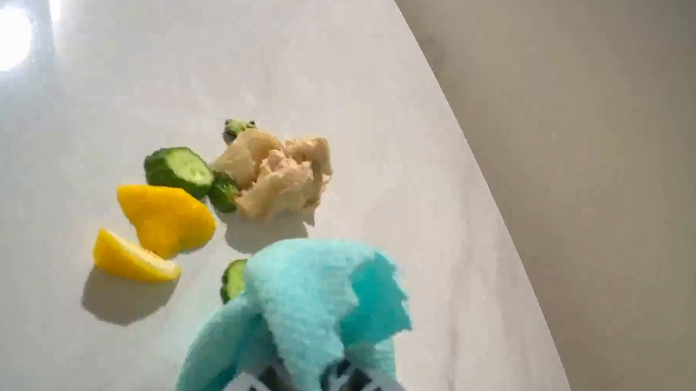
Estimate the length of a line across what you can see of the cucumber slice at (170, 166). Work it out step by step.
Physical size ≈ 2.9 cm
Edges: (145, 159), (213, 179)
Apparent size = √((213 - 145)² + (179 - 159)²) = 71 px
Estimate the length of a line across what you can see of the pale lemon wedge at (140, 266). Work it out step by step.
Physical size ≈ 2.7 cm
Edges: (94, 244), (168, 280)
Apparent size = √((168 - 94)² + (280 - 244)²) = 82 px
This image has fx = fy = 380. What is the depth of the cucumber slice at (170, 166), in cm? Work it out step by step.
Distance from the camera = focal length · physical size / apparent size = 380 · 2.9 / 71 = 15.5 cm
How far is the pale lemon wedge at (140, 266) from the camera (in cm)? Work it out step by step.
Distance from the camera = focal length · physical size / apparent size = 380 · 2.7 / 82 = 12.5 cm
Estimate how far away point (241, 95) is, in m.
0.222
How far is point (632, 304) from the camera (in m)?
0.754
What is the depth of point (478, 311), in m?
0.405
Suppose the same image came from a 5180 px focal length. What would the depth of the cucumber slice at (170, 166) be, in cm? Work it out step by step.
Distance from the camera = focal length · physical size / apparent size = 5180 · 2.9 / 71 = 211.6 cm
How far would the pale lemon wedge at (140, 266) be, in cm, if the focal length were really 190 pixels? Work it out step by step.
Distance from the camera = focal length · physical size / apparent size = 190 · 2.7 / 82 = 6.3 cm
